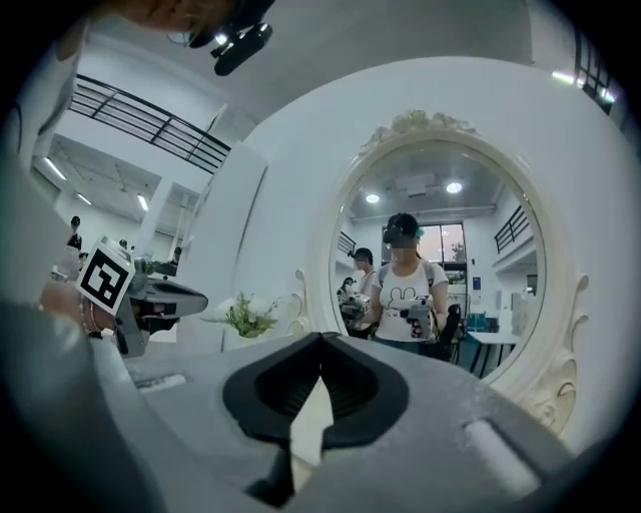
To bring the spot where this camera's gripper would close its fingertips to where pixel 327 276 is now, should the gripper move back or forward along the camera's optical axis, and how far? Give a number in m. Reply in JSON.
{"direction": "forward", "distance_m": 0.254}

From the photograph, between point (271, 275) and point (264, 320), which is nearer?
point (264, 320)

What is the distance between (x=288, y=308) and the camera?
40.4 centimetres

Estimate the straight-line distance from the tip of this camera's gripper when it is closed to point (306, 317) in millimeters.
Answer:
256

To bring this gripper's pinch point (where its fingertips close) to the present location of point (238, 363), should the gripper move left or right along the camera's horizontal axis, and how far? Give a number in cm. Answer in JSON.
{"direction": "left", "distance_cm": 3.3}

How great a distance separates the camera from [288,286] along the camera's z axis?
1.484 ft

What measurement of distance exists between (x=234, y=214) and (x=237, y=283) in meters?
0.38

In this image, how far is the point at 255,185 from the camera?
0.86 meters

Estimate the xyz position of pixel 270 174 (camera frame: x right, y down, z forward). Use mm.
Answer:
(-303, -497, 822)

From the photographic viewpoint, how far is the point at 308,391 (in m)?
0.08

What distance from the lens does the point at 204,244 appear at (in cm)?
63.6

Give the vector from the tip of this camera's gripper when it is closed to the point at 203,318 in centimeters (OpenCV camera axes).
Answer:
(-26.9, 9.2, 18.2)

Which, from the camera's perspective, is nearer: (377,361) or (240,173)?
(377,361)

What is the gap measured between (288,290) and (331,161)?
46.9cm

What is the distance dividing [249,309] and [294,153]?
0.77 meters

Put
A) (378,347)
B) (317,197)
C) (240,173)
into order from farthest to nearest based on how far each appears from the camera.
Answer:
(240,173), (317,197), (378,347)

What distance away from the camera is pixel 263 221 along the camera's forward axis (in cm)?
68.8

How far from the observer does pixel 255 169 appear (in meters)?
0.85

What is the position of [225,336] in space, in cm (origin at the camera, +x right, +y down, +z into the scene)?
(-51.0, 42.6, 67.5)

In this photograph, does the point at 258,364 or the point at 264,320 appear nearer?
the point at 258,364

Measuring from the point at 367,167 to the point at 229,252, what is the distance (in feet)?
2.49

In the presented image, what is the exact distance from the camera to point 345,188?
0.38m

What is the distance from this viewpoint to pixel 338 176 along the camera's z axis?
404 mm

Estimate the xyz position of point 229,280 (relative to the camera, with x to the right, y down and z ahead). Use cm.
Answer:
(-49.4, 12.6, 74.1)

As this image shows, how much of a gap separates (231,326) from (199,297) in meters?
0.24

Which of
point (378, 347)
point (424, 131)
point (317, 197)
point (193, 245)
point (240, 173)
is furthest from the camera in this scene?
point (240, 173)

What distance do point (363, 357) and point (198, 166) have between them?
3.57 m
